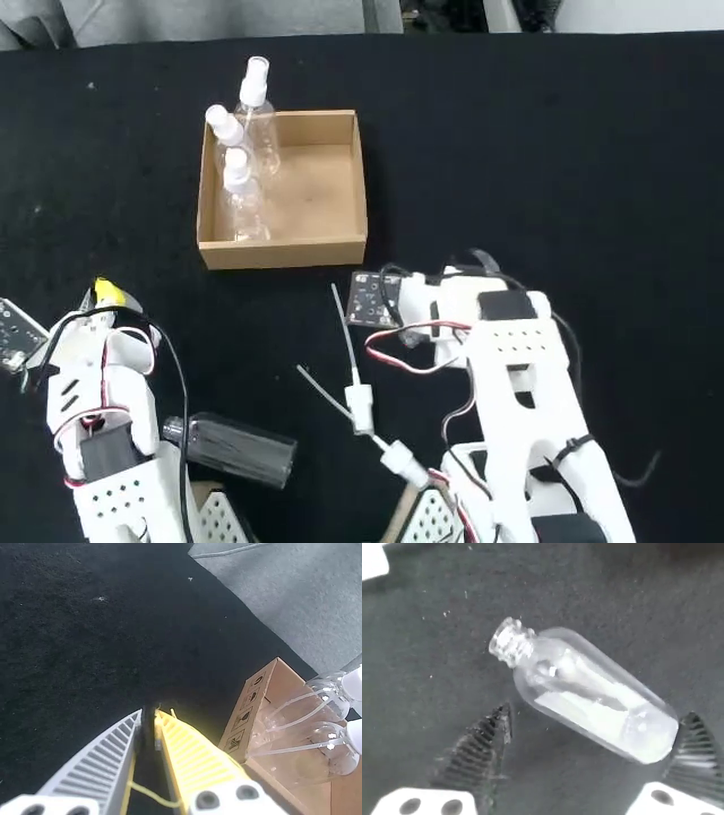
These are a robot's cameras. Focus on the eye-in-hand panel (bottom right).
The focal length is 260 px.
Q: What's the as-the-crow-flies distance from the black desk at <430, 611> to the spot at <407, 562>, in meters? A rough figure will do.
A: about 0.02 meters
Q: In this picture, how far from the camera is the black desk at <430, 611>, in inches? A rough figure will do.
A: about 5 inches
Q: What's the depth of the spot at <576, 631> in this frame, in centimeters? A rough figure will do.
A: about 15 centimeters
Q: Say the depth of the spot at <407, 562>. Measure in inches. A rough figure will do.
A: about 5 inches
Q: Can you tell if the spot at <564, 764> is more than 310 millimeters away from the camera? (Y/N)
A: N
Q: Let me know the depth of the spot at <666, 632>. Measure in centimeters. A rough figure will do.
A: about 16 centimeters
